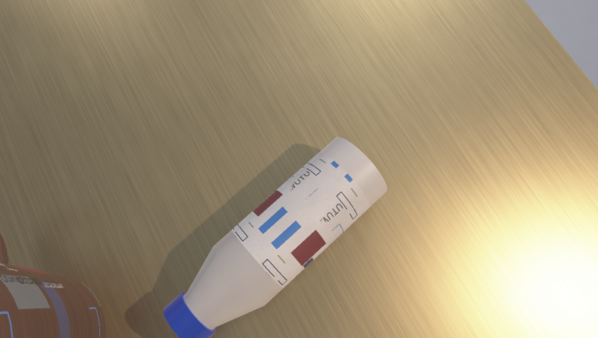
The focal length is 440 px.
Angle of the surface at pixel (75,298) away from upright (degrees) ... 4 deg
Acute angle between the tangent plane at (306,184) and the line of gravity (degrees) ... 64 deg
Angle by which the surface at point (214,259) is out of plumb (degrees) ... 46 deg
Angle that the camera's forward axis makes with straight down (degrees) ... 15 deg
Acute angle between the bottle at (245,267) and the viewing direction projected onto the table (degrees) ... 53 deg
